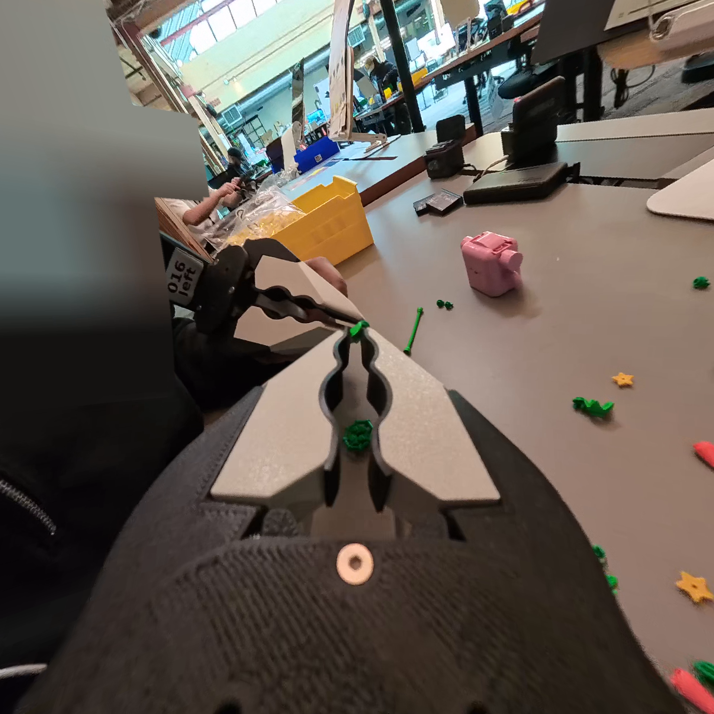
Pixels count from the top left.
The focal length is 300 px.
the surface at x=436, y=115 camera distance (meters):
4.72
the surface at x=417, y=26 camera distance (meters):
4.77
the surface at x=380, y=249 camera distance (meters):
0.52
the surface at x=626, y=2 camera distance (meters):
0.23
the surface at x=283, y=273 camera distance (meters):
0.20
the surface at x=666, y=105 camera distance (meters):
1.91
